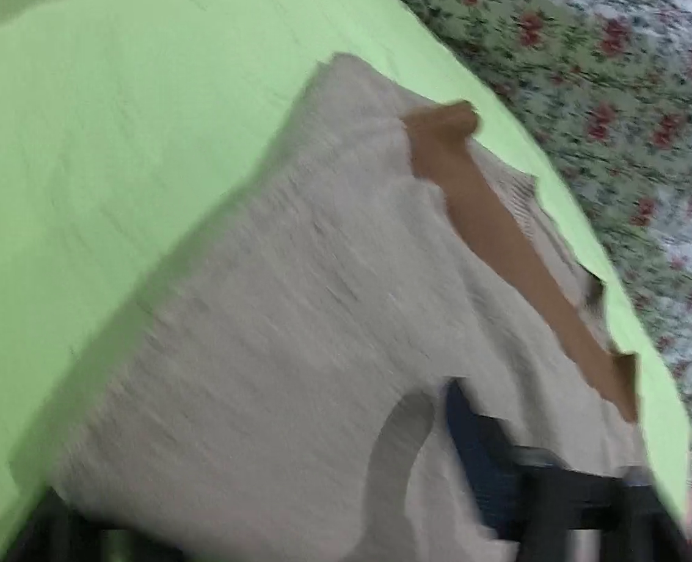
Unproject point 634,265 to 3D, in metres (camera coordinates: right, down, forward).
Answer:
(0.466, -0.027, 0.484)

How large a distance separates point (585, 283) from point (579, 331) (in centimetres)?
7.7

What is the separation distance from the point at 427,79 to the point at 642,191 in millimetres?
364

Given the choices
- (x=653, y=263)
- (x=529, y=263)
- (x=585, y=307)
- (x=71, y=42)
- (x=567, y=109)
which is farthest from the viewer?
(x=653, y=263)

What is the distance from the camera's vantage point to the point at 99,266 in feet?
0.34

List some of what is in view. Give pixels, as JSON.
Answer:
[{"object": "sweater", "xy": [267, 334]}]

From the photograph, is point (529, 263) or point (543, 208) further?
point (543, 208)

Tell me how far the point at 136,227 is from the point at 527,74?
0.45m

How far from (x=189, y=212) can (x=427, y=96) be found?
0.759 ft

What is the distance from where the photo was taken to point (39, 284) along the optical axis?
0.09 m

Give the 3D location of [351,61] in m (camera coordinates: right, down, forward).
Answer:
(0.003, -0.147, 0.223)

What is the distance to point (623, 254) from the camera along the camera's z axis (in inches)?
18.89

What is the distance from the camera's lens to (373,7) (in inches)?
11.44

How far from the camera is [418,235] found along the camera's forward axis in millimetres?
186

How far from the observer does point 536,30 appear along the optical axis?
1.062 ft

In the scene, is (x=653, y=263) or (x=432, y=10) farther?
(x=653, y=263)

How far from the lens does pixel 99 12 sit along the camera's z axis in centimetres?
13.1

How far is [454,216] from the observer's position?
0.694 ft
